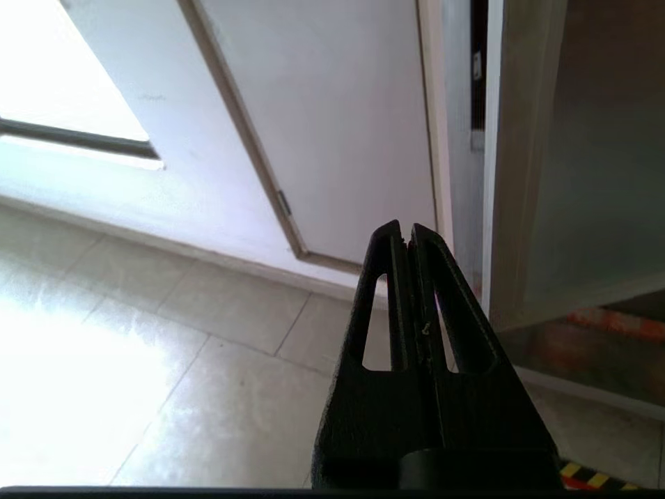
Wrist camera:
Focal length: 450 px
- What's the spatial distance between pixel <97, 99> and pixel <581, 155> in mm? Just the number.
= 1722
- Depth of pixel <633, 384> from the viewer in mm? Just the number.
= 1024
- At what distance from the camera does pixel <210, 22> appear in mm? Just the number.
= 1062
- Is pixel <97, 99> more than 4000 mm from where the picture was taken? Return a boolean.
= false
